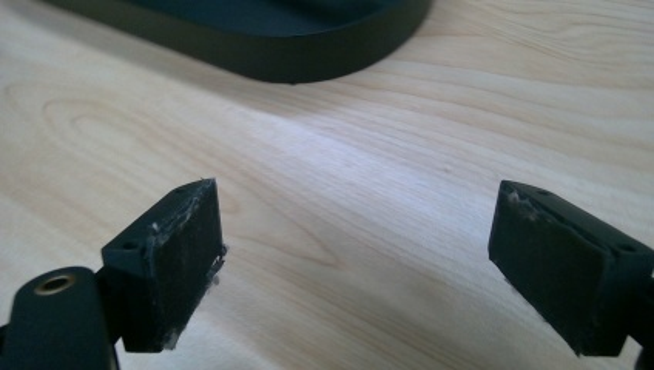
Query: How far would I have to move to get from the tray wall at 295,47 to point 320,93 in a straight line, in centimeters?
Result: 2.6 centimeters
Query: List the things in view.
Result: Two dark gripper fingers, a wood-grain surface, a dark tray-like object
Query: Guess how far the tray wall at 295,47 is from the lens. (in centimeters)
Result: 14.2 centimeters
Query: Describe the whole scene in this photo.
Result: A pair of dark, worn gripper fingers, one at the lower left and one at the lower right, is held open over a light wood-grain surface. Nothing is between them. At the top, partly cut off by the frame, is a dark object with a raised, rounded rim that looks like a tray.
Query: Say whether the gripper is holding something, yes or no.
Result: No, it's empty.
